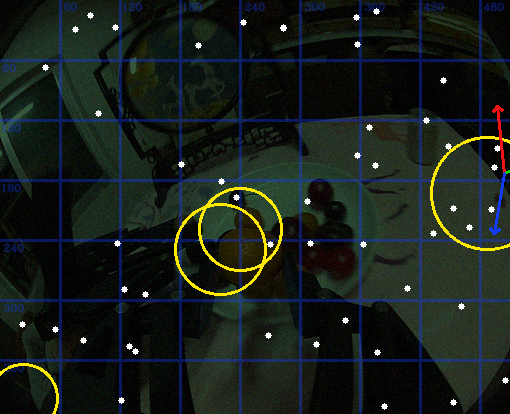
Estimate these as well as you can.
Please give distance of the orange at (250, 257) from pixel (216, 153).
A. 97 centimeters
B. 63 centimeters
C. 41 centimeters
C
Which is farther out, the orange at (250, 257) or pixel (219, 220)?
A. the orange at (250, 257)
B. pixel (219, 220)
B
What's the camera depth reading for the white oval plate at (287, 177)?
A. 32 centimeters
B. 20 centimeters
A
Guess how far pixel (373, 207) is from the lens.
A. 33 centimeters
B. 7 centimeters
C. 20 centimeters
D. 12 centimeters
C
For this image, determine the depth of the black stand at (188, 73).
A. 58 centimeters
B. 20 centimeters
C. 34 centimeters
C
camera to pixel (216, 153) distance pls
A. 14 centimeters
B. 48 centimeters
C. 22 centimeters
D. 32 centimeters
B
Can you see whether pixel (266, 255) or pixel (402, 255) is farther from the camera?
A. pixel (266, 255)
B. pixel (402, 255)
B
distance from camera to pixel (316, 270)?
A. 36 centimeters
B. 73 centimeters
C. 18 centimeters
C
